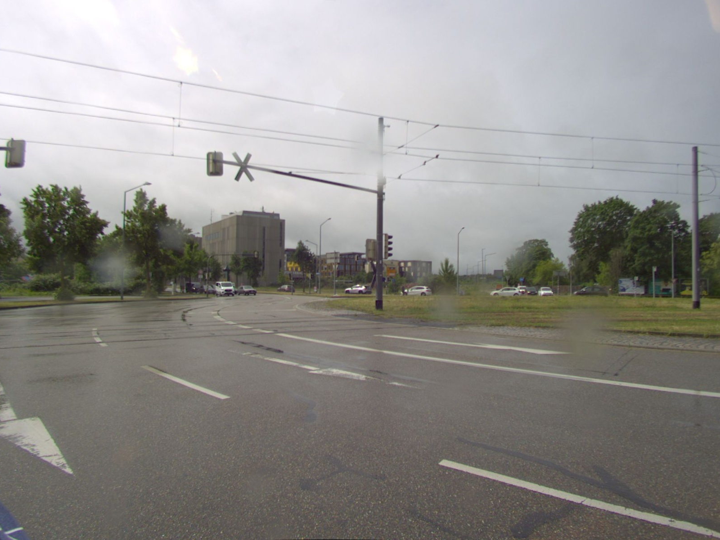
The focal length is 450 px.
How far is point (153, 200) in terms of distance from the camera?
43016 millimetres

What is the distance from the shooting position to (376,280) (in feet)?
67.6

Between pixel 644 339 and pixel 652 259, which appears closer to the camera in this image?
pixel 644 339

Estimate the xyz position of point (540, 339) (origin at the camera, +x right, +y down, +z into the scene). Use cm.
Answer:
(441, 165, 1132)

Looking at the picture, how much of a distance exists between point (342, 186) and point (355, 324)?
717 cm

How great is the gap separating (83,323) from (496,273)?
6864cm

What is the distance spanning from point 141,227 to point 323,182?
29696 mm

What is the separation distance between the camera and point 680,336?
1138 cm

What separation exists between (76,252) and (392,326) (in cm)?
3187

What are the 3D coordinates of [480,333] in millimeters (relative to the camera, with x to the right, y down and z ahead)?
(3303, 1687, 12576)

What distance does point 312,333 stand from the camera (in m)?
12.9

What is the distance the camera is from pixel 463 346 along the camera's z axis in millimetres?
10304

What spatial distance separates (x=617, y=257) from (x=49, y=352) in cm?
8671

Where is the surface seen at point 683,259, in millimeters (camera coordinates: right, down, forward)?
(52152, -1640, 75946)

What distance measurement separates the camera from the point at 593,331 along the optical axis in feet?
40.6

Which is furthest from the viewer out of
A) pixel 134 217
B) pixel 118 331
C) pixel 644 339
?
pixel 134 217

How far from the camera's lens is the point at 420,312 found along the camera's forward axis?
20.4 metres

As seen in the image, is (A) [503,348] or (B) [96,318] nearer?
(A) [503,348]

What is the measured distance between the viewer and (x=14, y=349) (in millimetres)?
9731

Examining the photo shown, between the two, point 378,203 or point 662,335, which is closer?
point 662,335

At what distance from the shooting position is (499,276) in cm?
7634

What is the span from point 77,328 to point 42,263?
22.5 m

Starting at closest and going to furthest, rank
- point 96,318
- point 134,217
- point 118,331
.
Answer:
point 118,331 < point 96,318 < point 134,217
